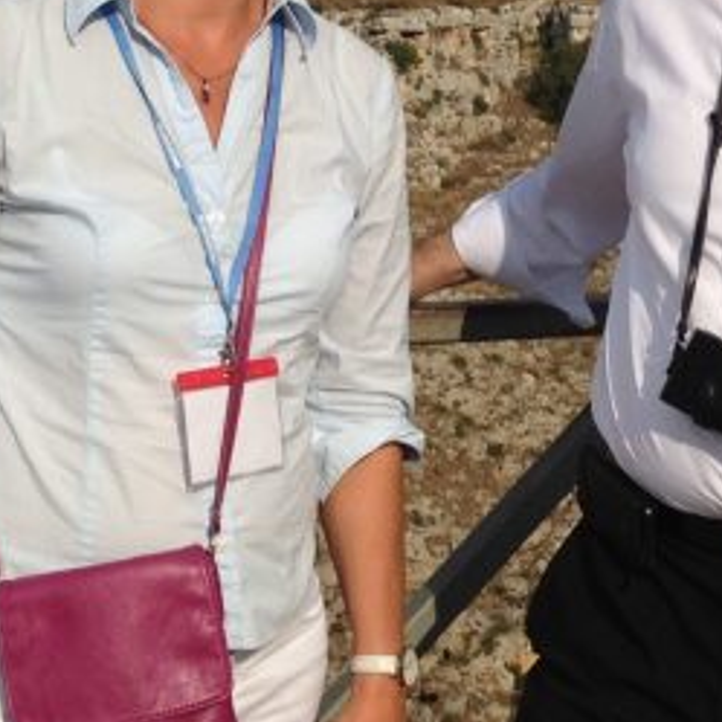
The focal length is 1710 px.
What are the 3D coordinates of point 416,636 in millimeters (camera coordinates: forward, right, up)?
(2473, 80, -389)

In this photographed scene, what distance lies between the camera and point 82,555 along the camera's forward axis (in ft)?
5.90

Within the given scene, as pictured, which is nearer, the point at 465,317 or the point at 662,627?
the point at 662,627

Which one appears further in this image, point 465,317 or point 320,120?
point 465,317

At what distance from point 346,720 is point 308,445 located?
0.36 m

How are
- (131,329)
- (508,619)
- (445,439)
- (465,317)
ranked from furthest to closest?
(445,439) → (508,619) → (465,317) → (131,329)

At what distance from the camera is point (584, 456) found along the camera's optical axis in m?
2.14

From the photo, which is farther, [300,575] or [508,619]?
[508,619]

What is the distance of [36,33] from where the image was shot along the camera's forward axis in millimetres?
1737

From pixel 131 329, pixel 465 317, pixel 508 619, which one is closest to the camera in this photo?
pixel 131 329

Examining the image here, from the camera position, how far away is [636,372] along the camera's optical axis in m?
1.98

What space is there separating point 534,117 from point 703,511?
83.6 feet

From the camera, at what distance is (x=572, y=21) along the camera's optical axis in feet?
88.7

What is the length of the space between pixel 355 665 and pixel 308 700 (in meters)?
0.11

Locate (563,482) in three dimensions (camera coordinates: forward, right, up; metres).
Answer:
(2.47, 0.29, -0.17)

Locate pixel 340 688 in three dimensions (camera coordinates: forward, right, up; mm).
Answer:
(2502, -26, -465)

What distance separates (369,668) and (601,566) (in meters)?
0.30

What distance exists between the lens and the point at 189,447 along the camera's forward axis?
1.80 metres

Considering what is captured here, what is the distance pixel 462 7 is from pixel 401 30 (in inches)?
67.8

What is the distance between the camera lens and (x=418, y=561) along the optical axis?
17.1 m

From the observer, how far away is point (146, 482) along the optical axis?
1.81 m

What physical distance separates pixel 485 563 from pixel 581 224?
0.51m

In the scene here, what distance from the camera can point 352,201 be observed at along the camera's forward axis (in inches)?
76.3
